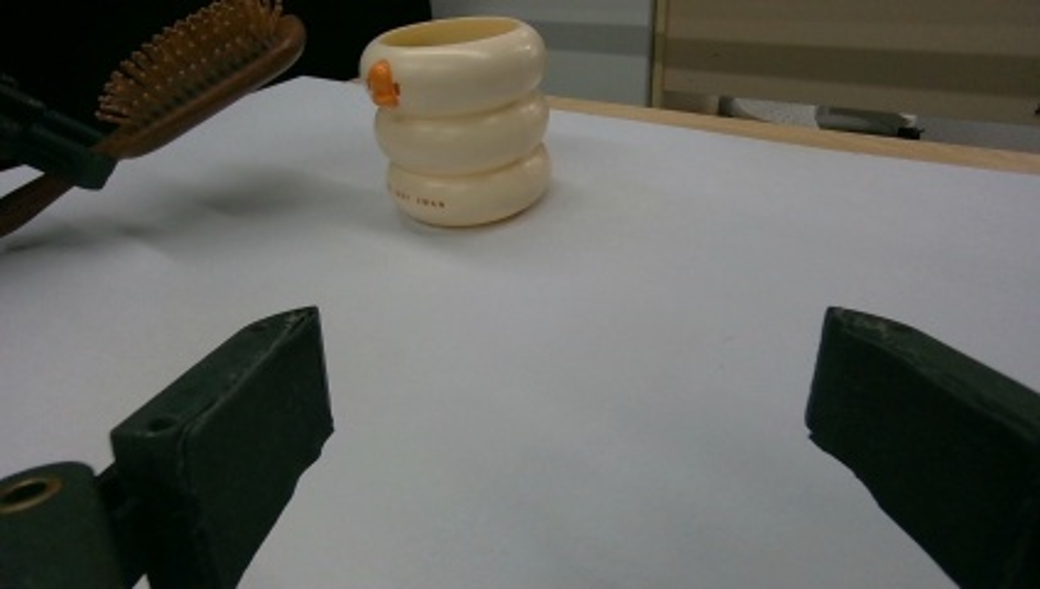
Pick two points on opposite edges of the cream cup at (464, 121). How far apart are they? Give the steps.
True size ≈ 9.6 cm
Opposite edges: (376, 126), (547, 118)
Size in pixels = √((547 − 376)² + (126 − 118)²) = 171 px
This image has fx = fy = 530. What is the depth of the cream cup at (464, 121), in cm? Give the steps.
Distance from the camera = focal length × true size ÷ size in pixels = 530 × 9.6 ÷ 171 = 29.8 cm
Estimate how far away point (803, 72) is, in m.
1.248
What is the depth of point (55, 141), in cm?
30.4
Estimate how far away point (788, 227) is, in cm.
28.8
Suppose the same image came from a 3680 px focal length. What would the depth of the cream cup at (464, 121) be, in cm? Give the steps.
Distance from the camera = focal length × true size ÷ size in pixels = 3680 × 9.6 ÷ 171 = 206.6 cm
